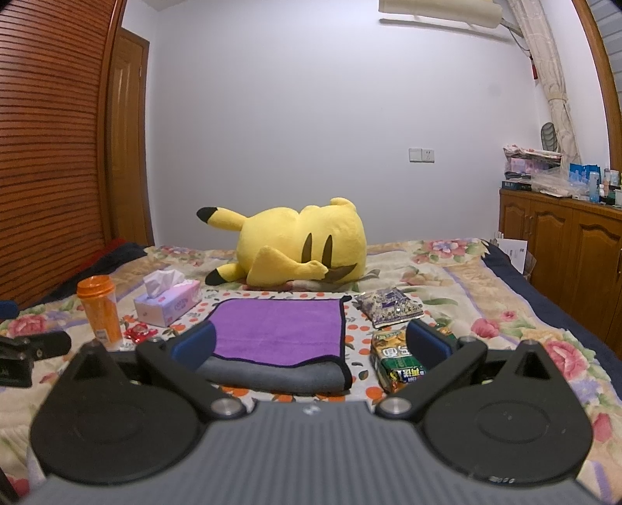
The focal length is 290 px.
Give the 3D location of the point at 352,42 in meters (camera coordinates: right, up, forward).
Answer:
(0.275, 1.458, 1.569)

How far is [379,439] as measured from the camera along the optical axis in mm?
46

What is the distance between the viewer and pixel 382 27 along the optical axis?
1.511 meters

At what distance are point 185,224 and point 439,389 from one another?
7.277 ft

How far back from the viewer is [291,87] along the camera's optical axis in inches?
66.90

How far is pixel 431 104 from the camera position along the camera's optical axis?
162.6 cm

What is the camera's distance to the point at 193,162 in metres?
1.896

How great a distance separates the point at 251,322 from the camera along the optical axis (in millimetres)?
581

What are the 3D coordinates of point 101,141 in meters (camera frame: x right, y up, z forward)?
(-0.860, 0.460, 0.871)

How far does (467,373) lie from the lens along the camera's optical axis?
70mm

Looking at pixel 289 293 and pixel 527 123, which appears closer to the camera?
pixel 289 293

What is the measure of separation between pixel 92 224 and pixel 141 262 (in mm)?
268

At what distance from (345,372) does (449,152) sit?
1.797 metres

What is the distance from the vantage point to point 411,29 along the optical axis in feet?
4.881

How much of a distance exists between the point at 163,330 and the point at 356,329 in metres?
0.403

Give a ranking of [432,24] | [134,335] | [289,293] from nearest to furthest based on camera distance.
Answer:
[134,335] < [289,293] < [432,24]

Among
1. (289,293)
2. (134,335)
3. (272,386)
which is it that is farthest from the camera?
(289,293)

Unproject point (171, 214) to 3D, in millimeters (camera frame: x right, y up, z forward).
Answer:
(-1092, 310, 2018)

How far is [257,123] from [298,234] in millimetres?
1311

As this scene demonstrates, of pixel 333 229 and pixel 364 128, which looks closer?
pixel 333 229

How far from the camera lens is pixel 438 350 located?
0.093 meters

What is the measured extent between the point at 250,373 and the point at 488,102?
2.166 metres
